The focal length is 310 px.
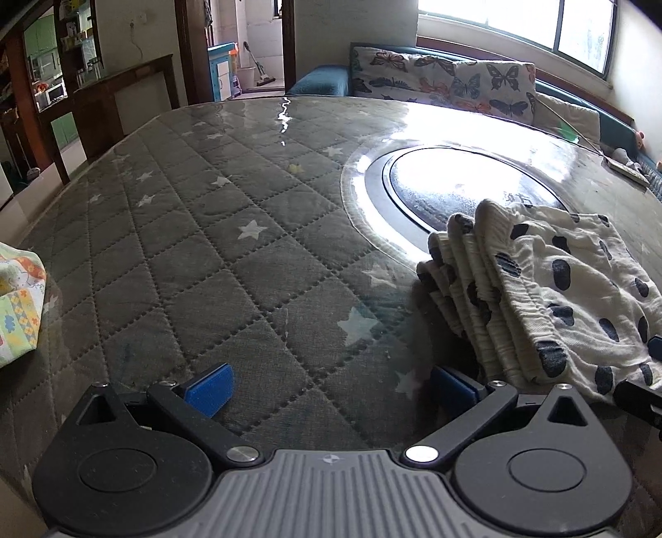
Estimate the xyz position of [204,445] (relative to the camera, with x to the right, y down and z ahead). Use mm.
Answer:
(-32, 38, 66)

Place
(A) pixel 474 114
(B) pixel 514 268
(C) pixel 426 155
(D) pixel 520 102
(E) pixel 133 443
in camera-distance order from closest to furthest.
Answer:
(E) pixel 133 443 → (B) pixel 514 268 → (C) pixel 426 155 → (A) pixel 474 114 → (D) pixel 520 102

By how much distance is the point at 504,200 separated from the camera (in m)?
0.276

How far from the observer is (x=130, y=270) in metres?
0.208

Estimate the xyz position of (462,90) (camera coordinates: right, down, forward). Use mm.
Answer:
(740, -1148, 1367)

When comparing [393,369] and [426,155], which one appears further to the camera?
[426,155]

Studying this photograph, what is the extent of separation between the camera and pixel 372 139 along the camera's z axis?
358 mm

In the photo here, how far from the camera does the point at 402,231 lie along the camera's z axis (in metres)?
0.234

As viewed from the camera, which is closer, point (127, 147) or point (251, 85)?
point (127, 147)

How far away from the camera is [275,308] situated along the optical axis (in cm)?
18.5

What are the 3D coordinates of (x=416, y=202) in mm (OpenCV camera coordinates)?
(75, -81, 263)

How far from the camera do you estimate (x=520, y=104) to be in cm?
132.9

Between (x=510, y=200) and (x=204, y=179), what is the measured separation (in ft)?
1.067

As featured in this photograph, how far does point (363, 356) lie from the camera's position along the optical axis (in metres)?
0.164

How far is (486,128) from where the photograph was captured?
1.437ft

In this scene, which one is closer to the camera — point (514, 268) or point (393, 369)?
point (514, 268)

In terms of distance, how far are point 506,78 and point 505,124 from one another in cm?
138.6

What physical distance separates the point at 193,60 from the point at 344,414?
2502 millimetres

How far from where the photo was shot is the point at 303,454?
64mm

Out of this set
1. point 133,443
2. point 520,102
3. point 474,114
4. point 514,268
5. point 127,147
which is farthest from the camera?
point 520,102

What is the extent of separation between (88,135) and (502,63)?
3132 mm

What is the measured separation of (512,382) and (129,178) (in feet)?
1.417

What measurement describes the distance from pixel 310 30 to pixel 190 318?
2.070 m
